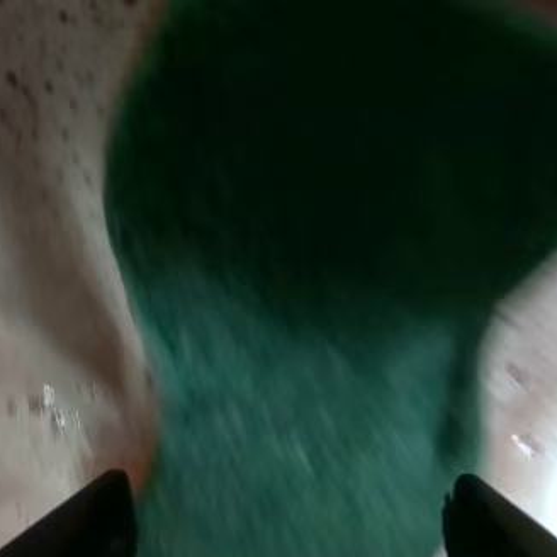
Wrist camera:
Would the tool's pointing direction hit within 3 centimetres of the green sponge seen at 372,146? No
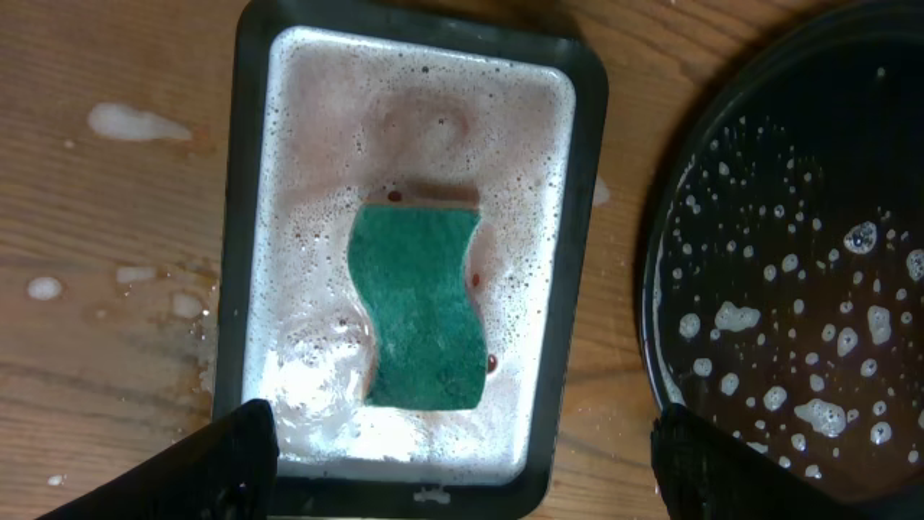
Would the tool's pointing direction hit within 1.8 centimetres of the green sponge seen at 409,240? No
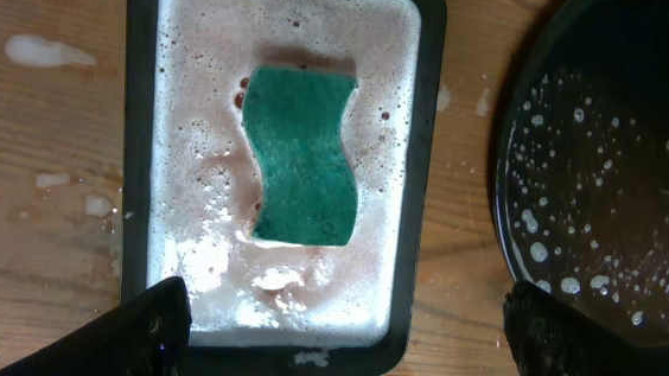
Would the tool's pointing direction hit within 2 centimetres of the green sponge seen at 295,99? No
